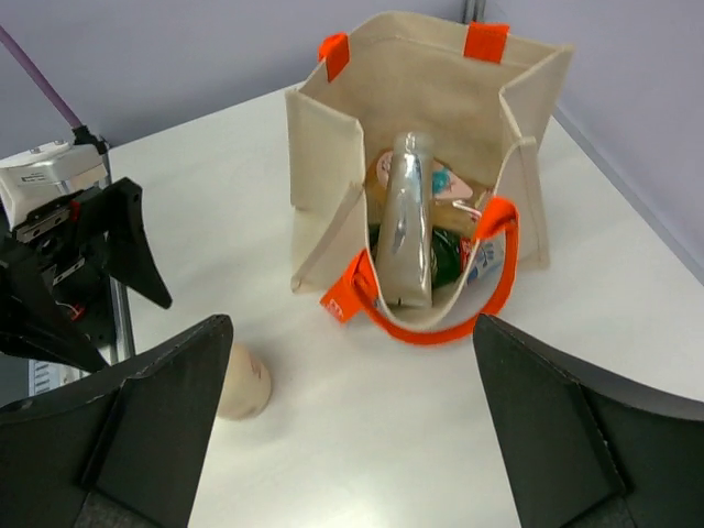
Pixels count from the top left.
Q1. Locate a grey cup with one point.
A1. Not visible

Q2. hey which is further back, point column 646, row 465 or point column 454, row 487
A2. Point column 454, row 487

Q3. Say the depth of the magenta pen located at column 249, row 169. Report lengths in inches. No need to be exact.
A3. Not visible

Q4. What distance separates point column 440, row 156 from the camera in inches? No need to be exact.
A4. 22 in

